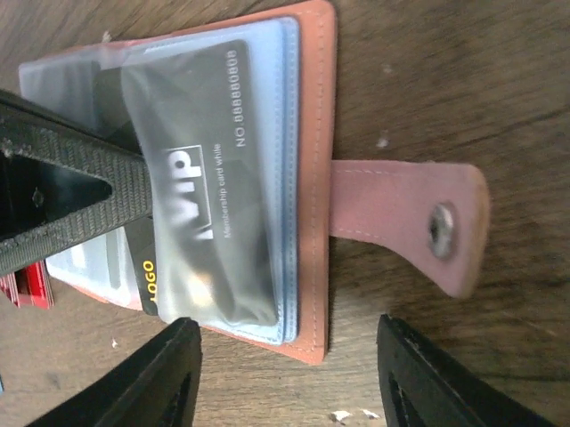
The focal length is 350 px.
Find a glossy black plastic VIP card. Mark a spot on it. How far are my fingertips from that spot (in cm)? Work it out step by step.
Where the fingertips would meet: pixel (289, 338), depth ≈ 9.5 cm
Glossy black plastic VIP card: pixel (189, 102), depth ≈ 10.5 cm
Forward = object depth - fingertip depth = 10.5 - 9.5 = 1.0 cm
Right of the fingertips ≈ -3.0 cm
Down from the fingertips ≈ -6.8 cm
Straight-line distance = √(forward² + right² + down²) = √(1.0² + (-3.0)² + (-6.8)²) = 7.5 cm
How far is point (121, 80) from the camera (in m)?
0.116
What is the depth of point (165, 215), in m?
0.116
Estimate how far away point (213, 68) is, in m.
0.100
